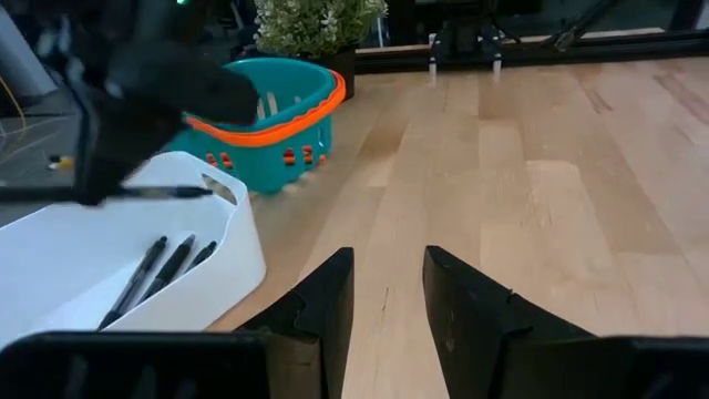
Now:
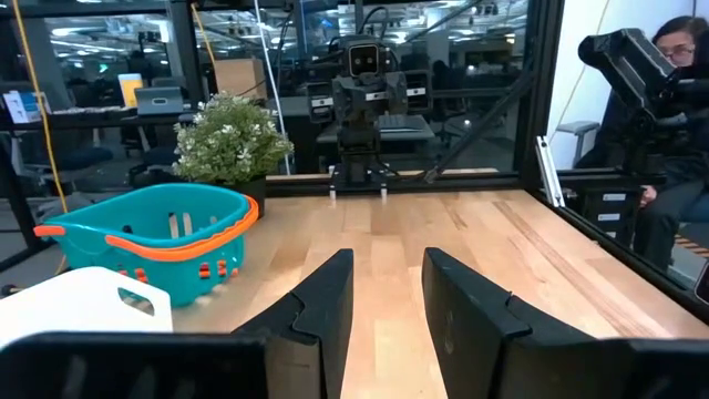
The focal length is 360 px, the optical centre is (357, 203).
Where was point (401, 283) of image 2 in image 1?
[515, 180]
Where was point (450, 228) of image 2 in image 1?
[586, 112]
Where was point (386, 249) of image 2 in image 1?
[497, 137]
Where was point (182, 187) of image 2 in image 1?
[263, 62]
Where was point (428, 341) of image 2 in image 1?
[548, 258]
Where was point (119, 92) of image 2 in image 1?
out of view
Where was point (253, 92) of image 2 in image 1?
out of view
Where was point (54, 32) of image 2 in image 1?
out of view
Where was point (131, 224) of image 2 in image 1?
hidden
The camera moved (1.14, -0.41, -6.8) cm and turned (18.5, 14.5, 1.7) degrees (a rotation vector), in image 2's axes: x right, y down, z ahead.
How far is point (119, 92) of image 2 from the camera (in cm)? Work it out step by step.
In image 1: out of view, so can't triangulate
Estimated depth ≈ 220.6 cm
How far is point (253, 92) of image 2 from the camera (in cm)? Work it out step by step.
In image 1: out of view, so can't triangulate
Estimated depth ≈ 126.3 cm
